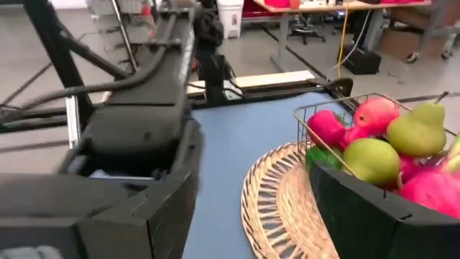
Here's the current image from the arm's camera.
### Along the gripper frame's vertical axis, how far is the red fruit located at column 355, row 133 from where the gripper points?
down: 9.8 cm

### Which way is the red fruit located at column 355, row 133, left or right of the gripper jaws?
right

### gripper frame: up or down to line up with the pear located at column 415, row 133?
down

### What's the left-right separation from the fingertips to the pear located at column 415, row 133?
right: 26.4 cm

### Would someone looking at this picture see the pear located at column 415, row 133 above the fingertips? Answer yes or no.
yes

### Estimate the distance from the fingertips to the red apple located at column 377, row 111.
40.0 cm

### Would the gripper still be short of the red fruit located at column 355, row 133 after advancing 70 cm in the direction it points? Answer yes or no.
no

